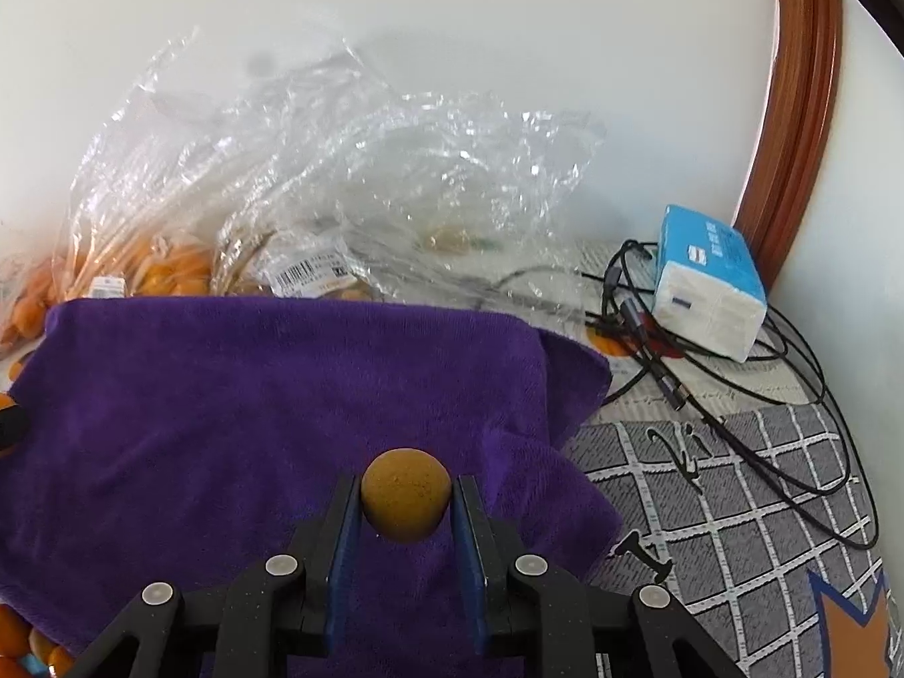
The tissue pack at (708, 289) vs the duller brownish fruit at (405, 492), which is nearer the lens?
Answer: The closer one is the duller brownish fruit.
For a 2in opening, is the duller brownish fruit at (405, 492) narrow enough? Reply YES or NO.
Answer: YES
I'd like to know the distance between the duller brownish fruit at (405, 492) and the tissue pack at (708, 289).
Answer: About 256mm.
